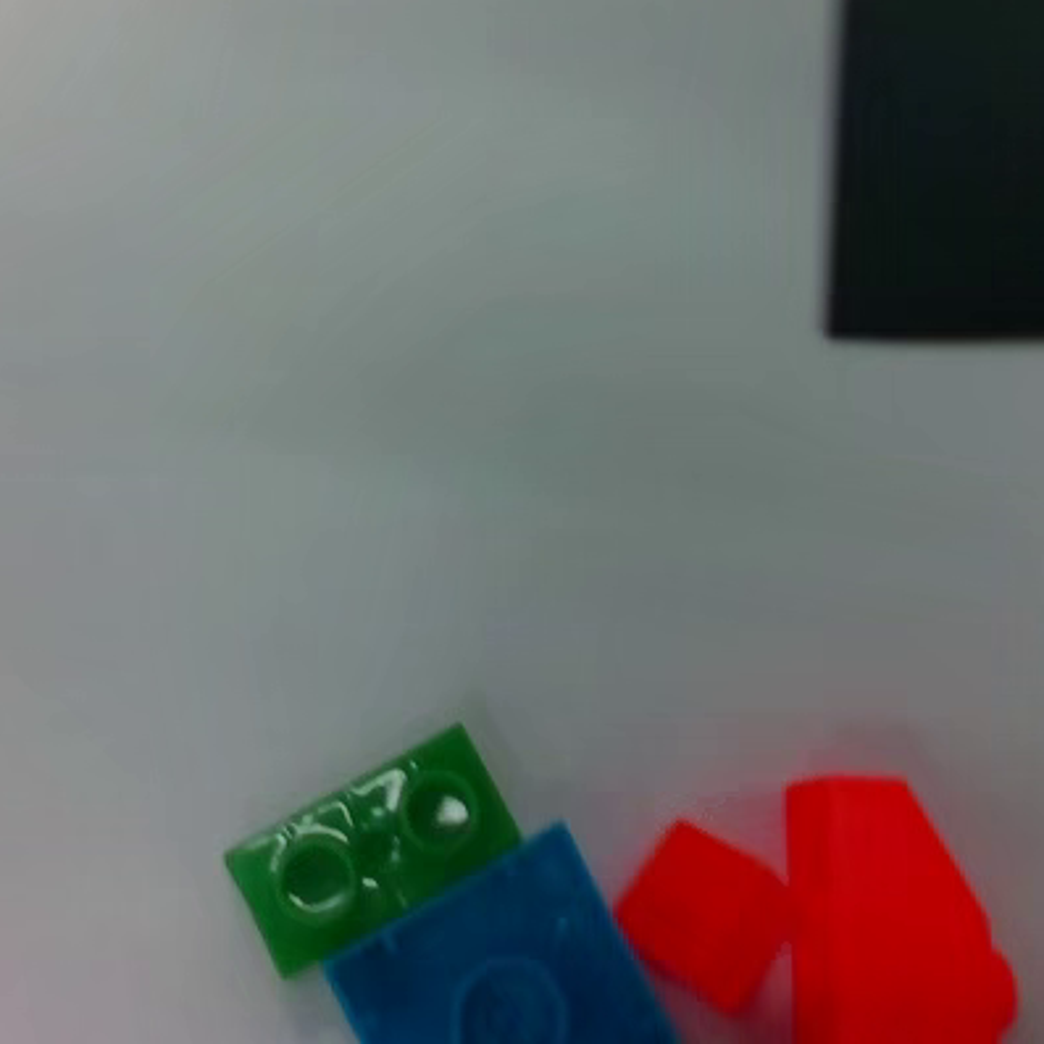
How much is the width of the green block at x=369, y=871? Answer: 16 millimeters
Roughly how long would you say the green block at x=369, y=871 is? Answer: 32 millimeters
